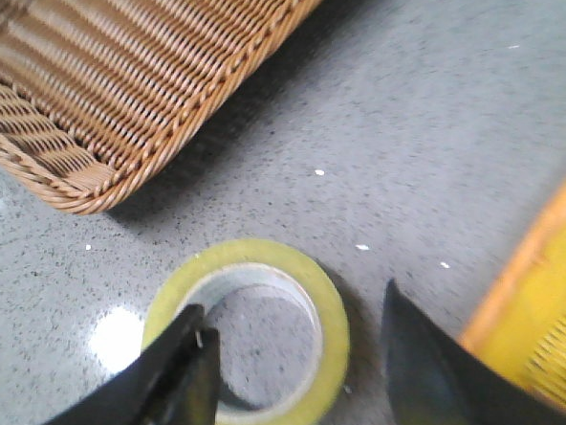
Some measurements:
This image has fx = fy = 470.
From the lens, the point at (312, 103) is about 0.35 m away.
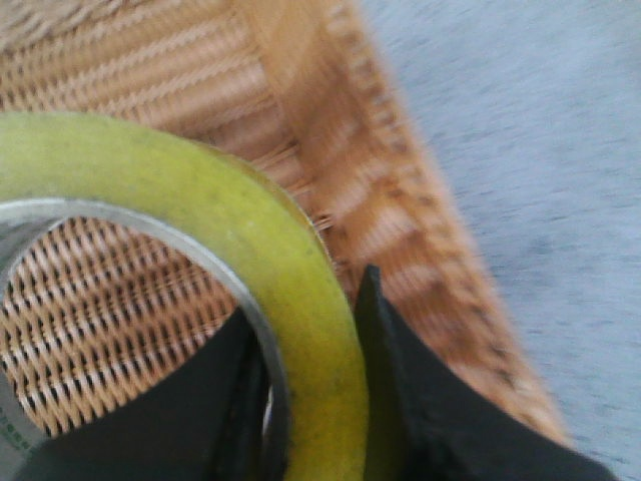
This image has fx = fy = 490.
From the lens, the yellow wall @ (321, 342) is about 0.09 m away.
